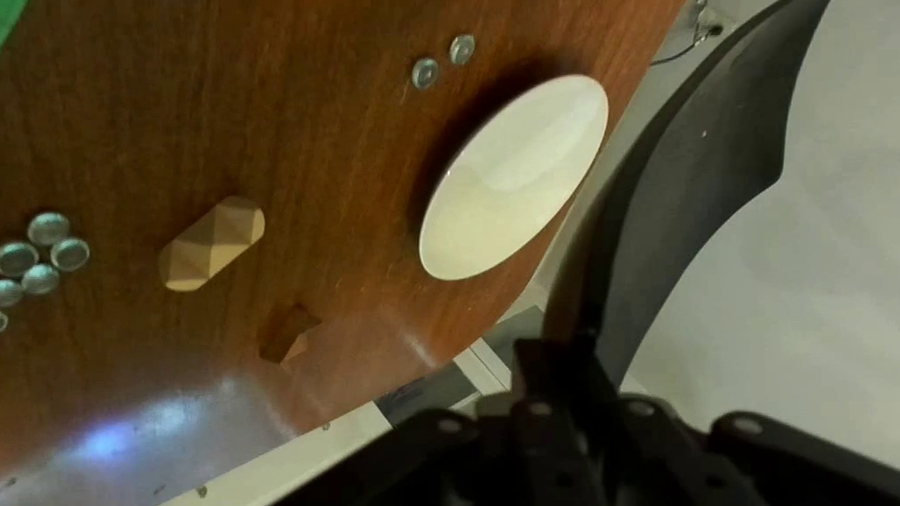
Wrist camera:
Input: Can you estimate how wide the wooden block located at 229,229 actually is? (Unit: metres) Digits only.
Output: 0.032
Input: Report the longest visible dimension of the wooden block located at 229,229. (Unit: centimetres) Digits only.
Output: 7.4
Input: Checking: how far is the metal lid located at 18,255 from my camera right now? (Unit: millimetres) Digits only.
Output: 343
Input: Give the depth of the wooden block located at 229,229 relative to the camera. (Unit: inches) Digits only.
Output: 15.9
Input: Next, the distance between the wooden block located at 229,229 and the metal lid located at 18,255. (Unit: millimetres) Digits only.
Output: 114
